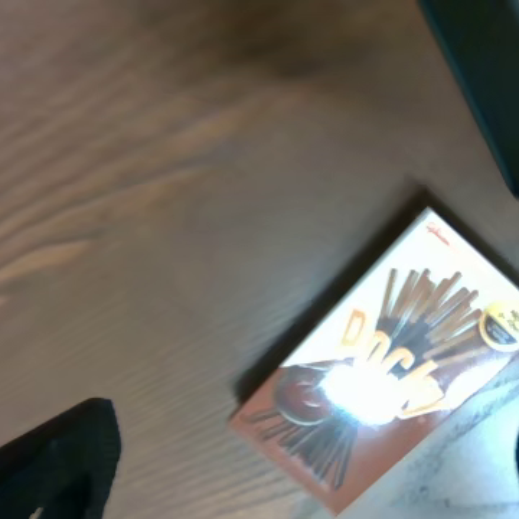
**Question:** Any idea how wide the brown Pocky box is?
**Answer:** 7.6 centimeters, roughly.

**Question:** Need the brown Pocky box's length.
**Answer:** It measures roughly 14.4 centimeters.

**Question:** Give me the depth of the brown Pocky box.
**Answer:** 21.5 centimeters, roughly.

